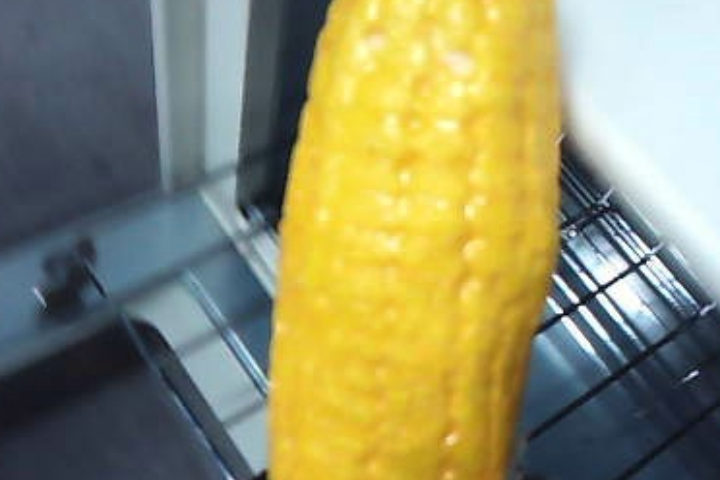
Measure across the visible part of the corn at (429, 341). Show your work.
Real size ≈ 3.2 cm
Endpoints: (274, 329), (529, 350)
Size in pixels = √((529 - 274)² + (350 - 329)²) = 256 px
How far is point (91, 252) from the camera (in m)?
0.316
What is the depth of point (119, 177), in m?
0.333
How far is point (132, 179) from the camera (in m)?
0.334
